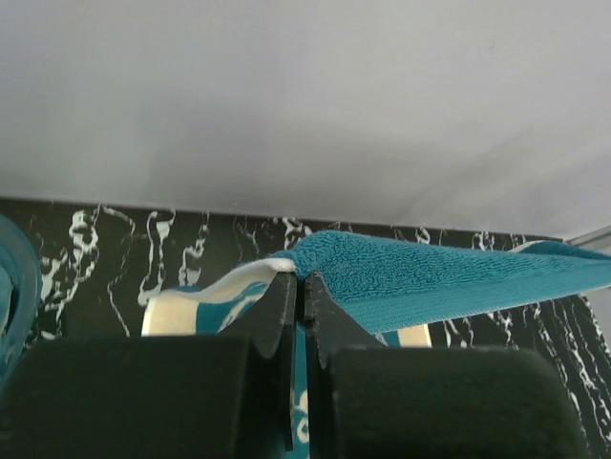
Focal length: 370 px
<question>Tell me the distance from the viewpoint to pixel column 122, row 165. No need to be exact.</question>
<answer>around 13 in</answer>
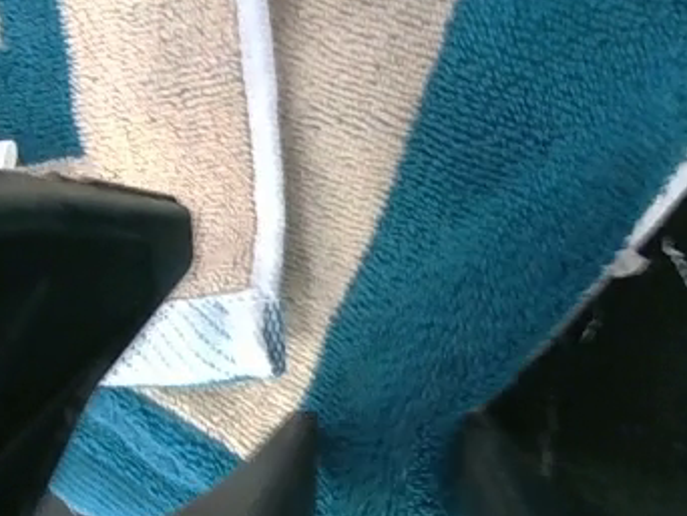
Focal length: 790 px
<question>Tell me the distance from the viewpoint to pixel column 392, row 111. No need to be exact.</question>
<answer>around 6 in</answer>
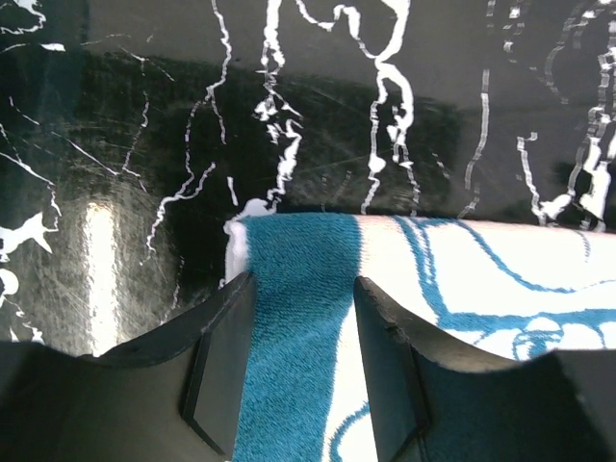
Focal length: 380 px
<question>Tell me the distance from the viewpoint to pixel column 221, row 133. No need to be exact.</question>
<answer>around 6 in</answer>
